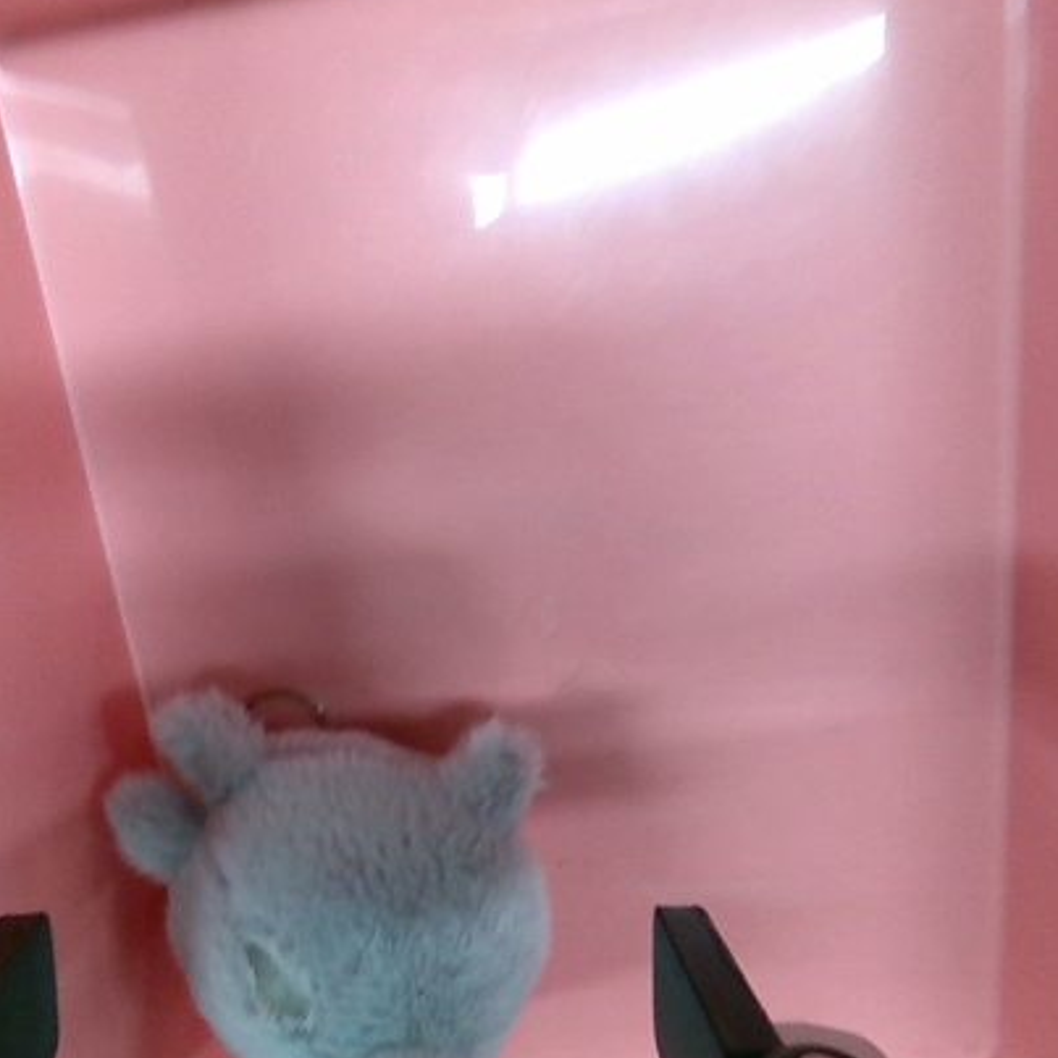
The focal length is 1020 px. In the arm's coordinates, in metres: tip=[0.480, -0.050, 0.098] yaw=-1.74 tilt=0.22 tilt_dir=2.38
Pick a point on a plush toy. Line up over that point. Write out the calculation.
Plush toy: at (358, 907)
Where the gripper would land: (422, 676)
Offset right in the image: about -0.008 m
Offset up in the image: about -0.026 m
Image right, in the arm's axes = (cos(yaw), sin(yaw)) = (cos(-1.74), sin(-1.74)) = (-0.168, -0.986)
Image up, in the arm's axes = (-sin(yaw), cos(yaw)) = (0.986, -0.168)
Move = offset right * image right + offset up * image up = -0.008 * (-0.168, -0.986) + (-0.026) * (0.986, -0.168) = (-0.024, 0.012) m
Target = tip + move = (0.480, -0.050) + (-0.024, 0.012) = (0.456, -0.038) m
Distance to move = sqrt((-0.024)^2 + 0.012^2) = 0.027 m
Lined up before the move (within 0.02 m)? 0.027 >= 0.02, so no
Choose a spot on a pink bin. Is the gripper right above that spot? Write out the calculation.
Pink bin: at (691, 345)
Where the gripper would land: (422, 676)
Offset right in the image: about 0.062 m
Offset up in the image: about 0.084 m
Image right, in the arm's axes = (cos(yaw), sin(yaw)) = (cos(-1.74), sin(-1.74)) = (-0.168, -0.986)
Image up, in the arm's axes = (-sin(yaw), cos(yaw)) = (0.986, -0.168)
Move = offset right * image right + offset up * image up = 0.062 * (-0.168, -0.986) + 0.084 * (0.986, -0.168) = (0.072, -0.075) m
Target = tip + move = (0.480, -0.050) + (0.072, -0.075) = (0.552, -0.125) m
Distance to move = sqrt(0.072^2 + (-0.075)^2) = 0.104 m
Lined up (within 0.02 m)? 0.104 >= 0.02, so no
